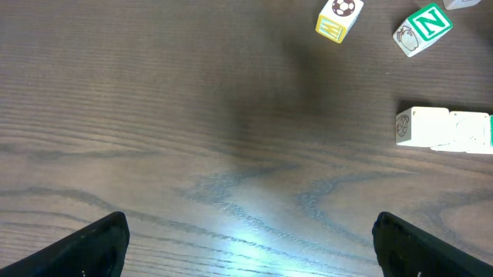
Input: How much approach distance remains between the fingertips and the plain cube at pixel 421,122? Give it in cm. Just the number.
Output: 12.2
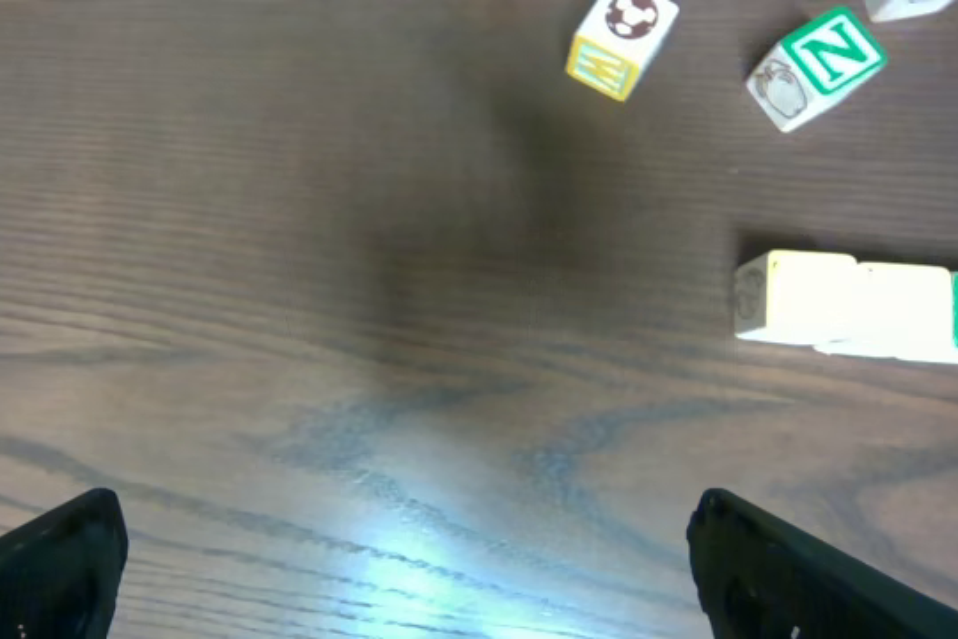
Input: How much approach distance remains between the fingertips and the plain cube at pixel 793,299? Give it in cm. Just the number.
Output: 11.9
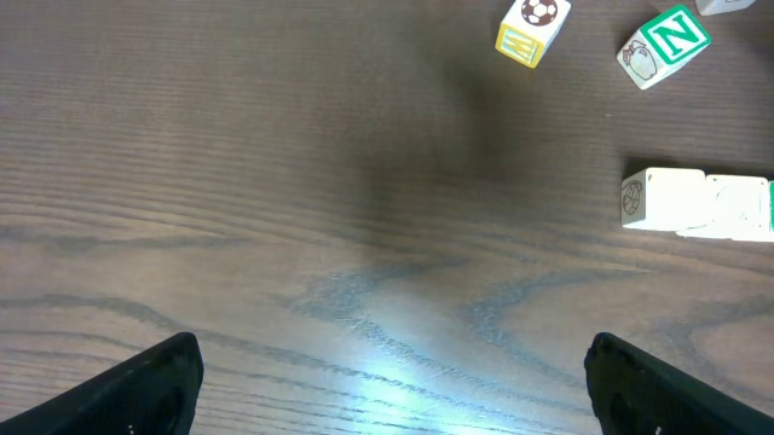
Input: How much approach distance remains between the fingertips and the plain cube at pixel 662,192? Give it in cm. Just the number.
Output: 12.2
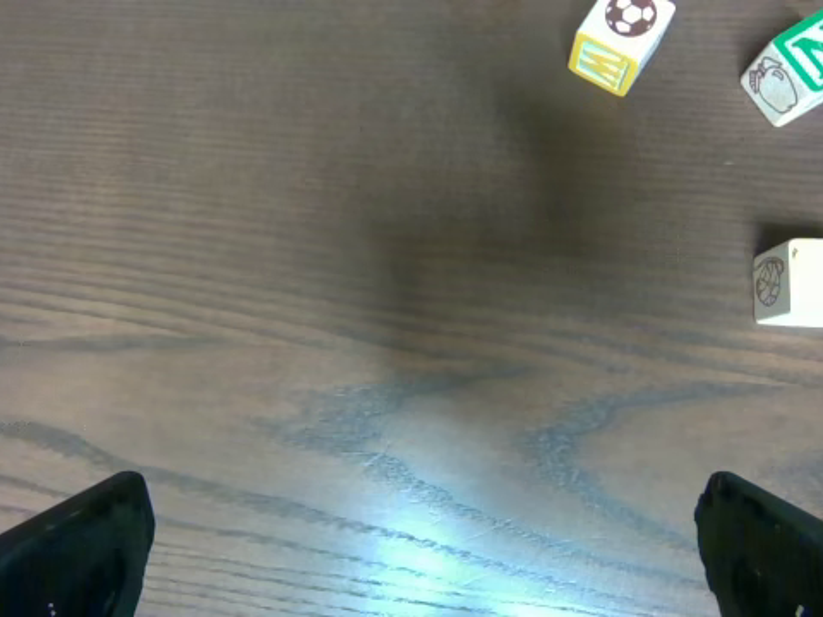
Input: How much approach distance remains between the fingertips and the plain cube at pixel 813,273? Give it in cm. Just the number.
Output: 12.2
